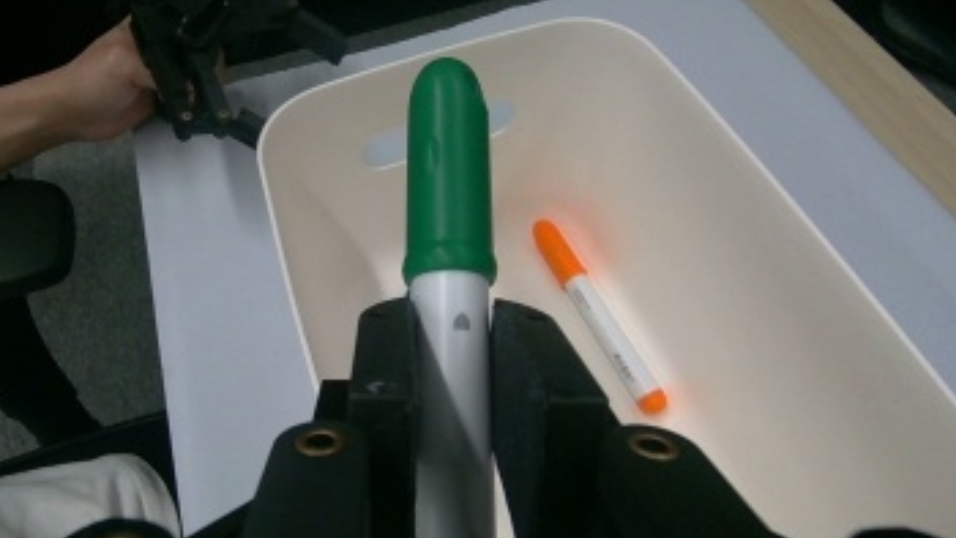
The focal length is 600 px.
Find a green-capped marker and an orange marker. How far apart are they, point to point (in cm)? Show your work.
Green-capped marker: at (446, 228), depth ≈ 11.0 cm
Orange marker: at (561, 255), depth ≈ 35.9 cm
Difference in the image plane ≈ 9.3 cm
Depth difference = 35.9 − 11.0 = 24.9 cm
Total distance = √(difference in the image plane² + depth difference²) = √(9.3² + 24.9²) = 26.6 cm
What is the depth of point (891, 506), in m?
0.208
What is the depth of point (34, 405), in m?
0.540
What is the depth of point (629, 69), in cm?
27.3
